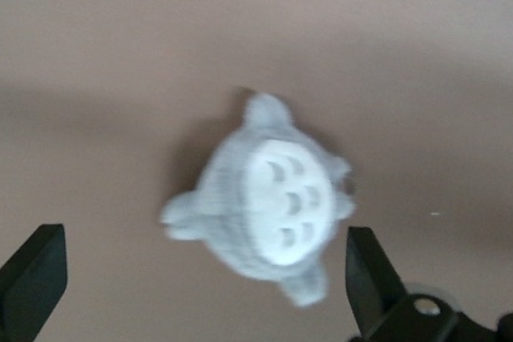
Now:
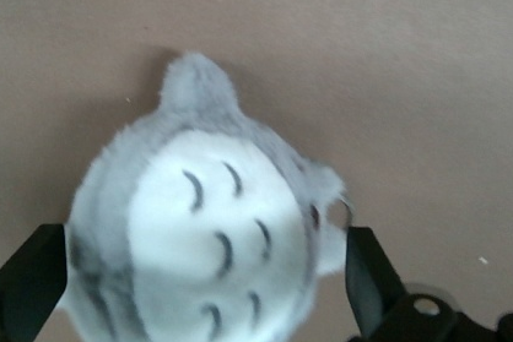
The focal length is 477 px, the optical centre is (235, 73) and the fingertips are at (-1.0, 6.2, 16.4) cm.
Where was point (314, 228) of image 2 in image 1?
[337, 190]
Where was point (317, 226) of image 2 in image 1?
[334, 189]
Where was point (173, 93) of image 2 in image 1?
[255, 118]
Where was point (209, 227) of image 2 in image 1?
[286, 190]
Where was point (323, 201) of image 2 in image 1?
[335, 177]
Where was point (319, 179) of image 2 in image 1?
[334, 164]
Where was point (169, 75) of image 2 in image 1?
[251, 106]
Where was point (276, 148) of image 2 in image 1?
[314, 148]
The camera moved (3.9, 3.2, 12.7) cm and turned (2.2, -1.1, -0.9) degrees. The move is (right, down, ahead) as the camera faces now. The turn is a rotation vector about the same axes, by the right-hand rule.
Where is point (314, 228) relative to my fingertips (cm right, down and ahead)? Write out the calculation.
Match in image 1: (337, 190)
Lens distortion: small
Corrected for the turn = (337, 190) rotated by (-2.2, 1.1, 0.9) degrees = (346, 212)
Shift in x = 346 - 314 = 32 px
Pixels from centre = 346 - 235 = 111 px
Depth = (focal length · move right - pixels from centre · move ahead) / shift = (477 · 3.9 - 111 · 12.7) / 32 = (1860.3 - 1409.7) / 32 = 450.6 / 32 = 14.1 cm
Right of the camera = (x - centre x) · depth / focal length = (314 - 235) · 14.1 / 477 = 2.3 cm
Down from the camera = (y - centre y) · depth / focal length = (228 - 73) · 14.1 / 477 = 4.6 cm
From the fingertips = (right, down, depth) - fingertips = (2.3, 4.6, 14.1) - (-1.0, 6.2, 16.4) = (3.3, -1.6, -2.3) cm
Is that point where the fingertips would close? maybe
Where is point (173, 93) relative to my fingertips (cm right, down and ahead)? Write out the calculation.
Match in image 1: (255, 118)
Lens distortion: small
Corrected for the turn = (255, 118) rotated by (-2.2, 1.1, 0.9) degrees = (263, 137)
Shift in x = 263 - 173 = 90 px
Pixels from centre = 263 - 235 = 28 px
Depth = (focal length · move right - pixels from centre · move ahead) / shift = (477 · 3.9 - 28 · 12.7) / 90 = (1860.3 - 355.6) / 90 = 1504.7 / 90 = 16.7 cm
Right of the camera = (x - centre x) · depth / focal length = (173 - 235) · 16.7 / 477 = -2.2 cm
Down from the camera = (y - centre y) · depth / focal length = (93 - 73) · 16.7 / 477 = 0.7 cm
From the fingertips = (right, down, depth) - fingertips = (-2.2, 0.7, 16.7) - (-1.0, 6.2, 16.4) = (-1.2, -5.5, 0.3) cm
Is that point where the fingertips would close? no
